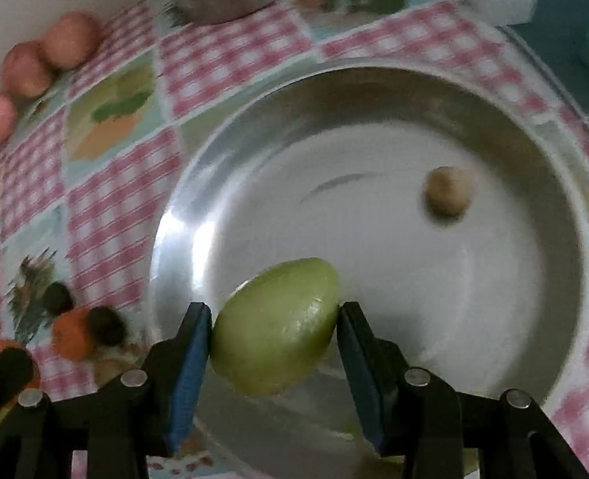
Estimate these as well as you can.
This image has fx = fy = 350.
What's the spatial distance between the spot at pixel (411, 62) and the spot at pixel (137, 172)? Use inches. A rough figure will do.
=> Roughly 8 inches.
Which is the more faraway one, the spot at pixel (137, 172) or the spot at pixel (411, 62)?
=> The spot at pixel (137, 172).
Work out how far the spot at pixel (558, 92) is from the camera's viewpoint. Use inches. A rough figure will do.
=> Roughly 7 inches.
